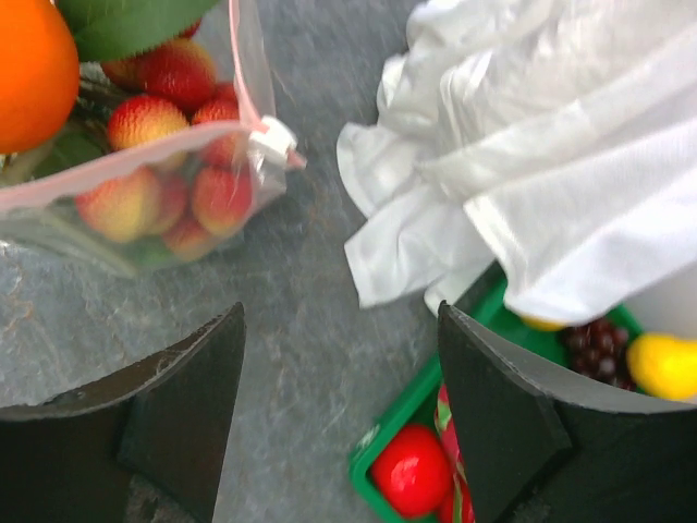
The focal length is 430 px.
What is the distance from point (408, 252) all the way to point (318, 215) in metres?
0.11

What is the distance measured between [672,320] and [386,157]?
40.2 centimetres

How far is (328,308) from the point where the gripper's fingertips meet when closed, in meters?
0.30

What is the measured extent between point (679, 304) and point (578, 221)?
42.3 cm

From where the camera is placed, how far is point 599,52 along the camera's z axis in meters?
0.22

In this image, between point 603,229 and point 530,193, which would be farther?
point 530,193

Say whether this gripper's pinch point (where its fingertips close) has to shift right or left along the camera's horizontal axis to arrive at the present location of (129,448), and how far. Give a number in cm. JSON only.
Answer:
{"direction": "left", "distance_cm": 3.5}

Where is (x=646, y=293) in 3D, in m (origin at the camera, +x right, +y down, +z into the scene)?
(0.383, 0.040, 0.538)

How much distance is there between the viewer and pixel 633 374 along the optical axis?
484mm

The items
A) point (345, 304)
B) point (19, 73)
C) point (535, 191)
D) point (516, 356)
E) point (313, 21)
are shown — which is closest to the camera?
point (516, 356)

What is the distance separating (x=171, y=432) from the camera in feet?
0.29

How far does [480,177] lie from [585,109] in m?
0.08

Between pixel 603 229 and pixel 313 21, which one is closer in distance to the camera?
pixel 603 229

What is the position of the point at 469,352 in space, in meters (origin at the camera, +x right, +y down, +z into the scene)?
(0.033, 0.024, 0.114)

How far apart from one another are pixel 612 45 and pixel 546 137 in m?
0.05

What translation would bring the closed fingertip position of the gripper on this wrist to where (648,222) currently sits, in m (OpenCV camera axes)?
(0.129, -0.037, 0.028)

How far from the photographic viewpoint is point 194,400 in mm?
101

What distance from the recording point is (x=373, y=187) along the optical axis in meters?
0.48

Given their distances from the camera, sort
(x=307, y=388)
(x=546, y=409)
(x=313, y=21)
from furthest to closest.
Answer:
1. (x=313, y=21)
2. (x=307, y=388)
3. (x=546, y=409)

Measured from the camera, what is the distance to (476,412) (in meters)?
0.11

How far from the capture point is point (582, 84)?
23.3 cm

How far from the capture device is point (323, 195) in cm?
47.4

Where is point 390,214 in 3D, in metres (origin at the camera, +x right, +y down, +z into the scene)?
(0.049, -0.054, 0.477)

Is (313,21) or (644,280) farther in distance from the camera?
(313,21)

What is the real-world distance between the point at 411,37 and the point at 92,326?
1.489 feet

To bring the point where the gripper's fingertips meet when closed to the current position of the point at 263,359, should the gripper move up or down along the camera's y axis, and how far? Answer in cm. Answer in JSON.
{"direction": "down", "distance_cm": 7.3}

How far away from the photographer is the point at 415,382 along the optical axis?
428 millimetres
